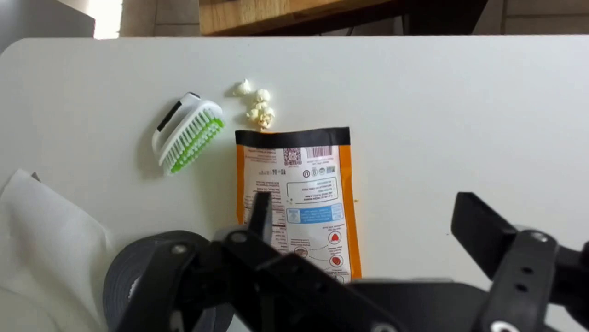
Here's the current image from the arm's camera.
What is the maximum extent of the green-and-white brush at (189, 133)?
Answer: 0.102 m
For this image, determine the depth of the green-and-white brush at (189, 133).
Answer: 0.394 m
